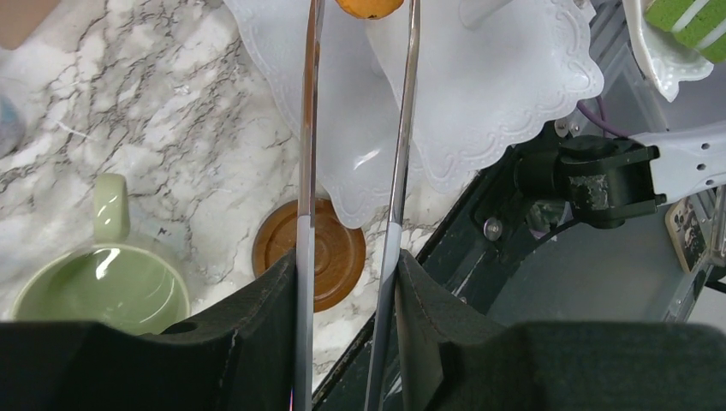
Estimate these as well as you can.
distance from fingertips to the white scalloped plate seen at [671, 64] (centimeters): 15
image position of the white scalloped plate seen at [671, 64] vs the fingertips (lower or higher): higher
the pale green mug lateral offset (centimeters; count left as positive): 18
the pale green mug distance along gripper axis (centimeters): 5
